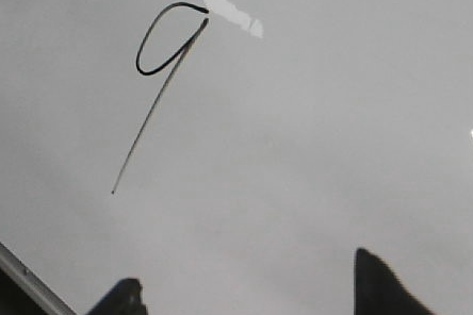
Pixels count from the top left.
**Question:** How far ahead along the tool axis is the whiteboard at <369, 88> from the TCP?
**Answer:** 0.247 meters

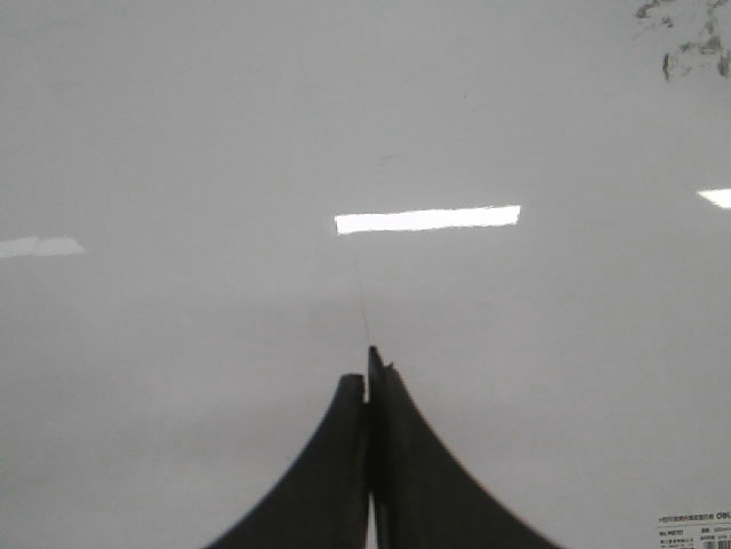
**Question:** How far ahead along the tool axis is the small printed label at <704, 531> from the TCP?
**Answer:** 0.136 meters

